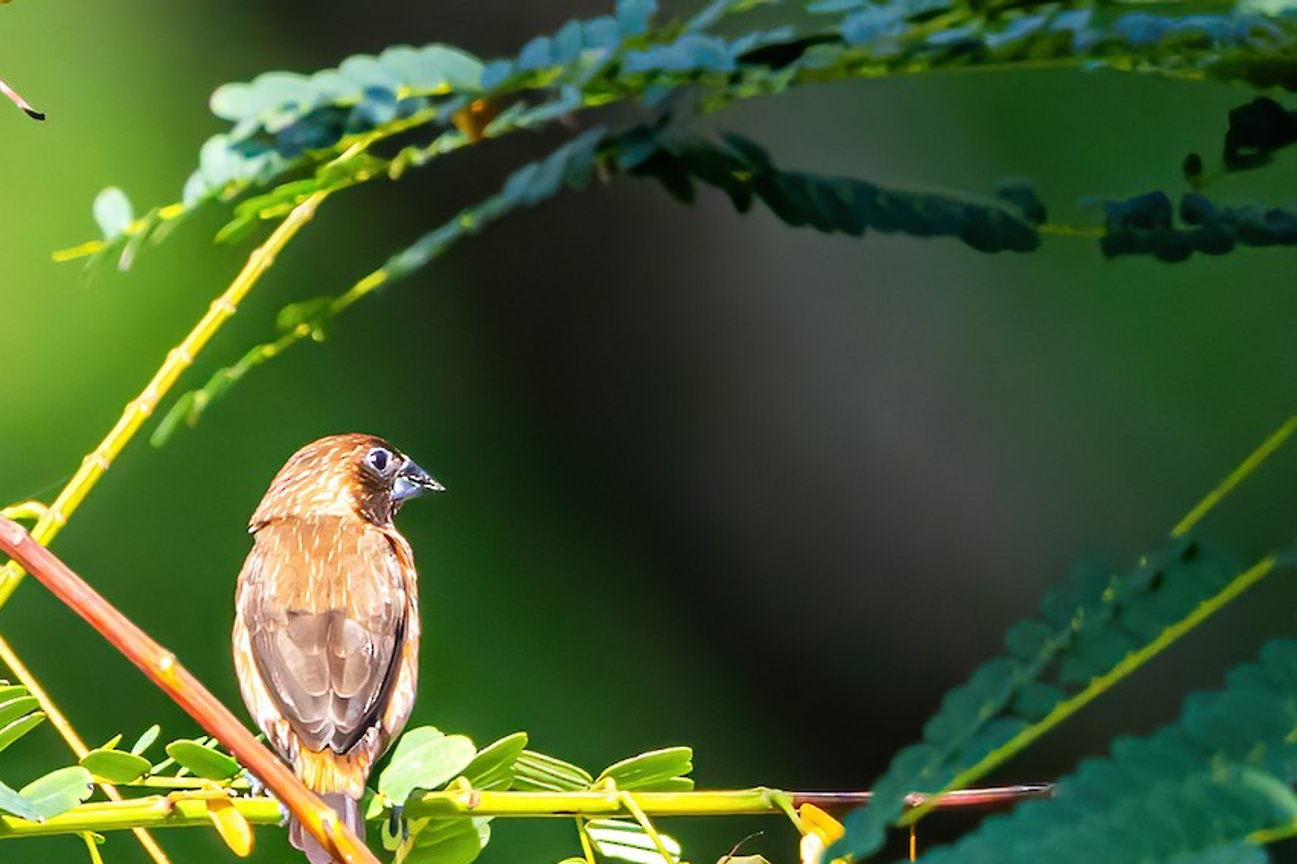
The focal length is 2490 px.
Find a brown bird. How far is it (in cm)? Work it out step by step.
Location: (329, 617)
Edge pixels: (319, 863), (340, 436)
Size in the image = √((340 - 319)² + (863 - 436)²) = 428 px
Real size ≈ 10.3 cm
Distance from the camera = focal length · real size / size in the image = 2490 · 10.3 / 428 = 59.9 cm
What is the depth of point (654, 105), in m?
0.373
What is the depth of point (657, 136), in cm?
36.7
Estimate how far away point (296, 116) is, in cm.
38.5
